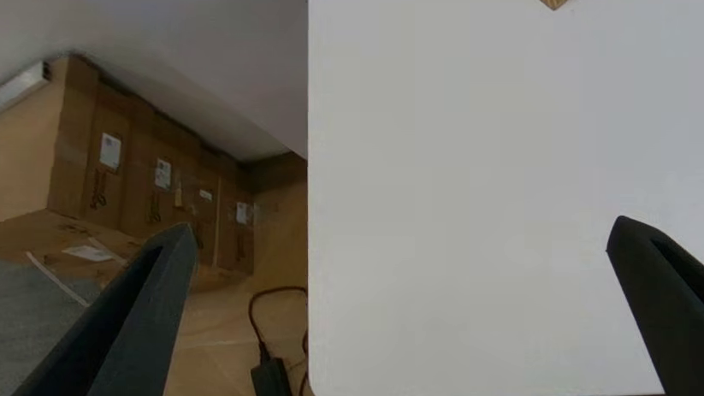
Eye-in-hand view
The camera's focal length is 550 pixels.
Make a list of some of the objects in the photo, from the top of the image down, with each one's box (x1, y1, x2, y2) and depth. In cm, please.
1. cardboard box: [79, 84, 132, 229]; 103.2 cm
2. cardboard box: [121, 98, 180, 239]; 112.5 cm
3. cardboard box: [186, 151, 220, 266]; 130.0 cm
4. cardboard box: [216, 169, 254, 275]; 140.5 cm

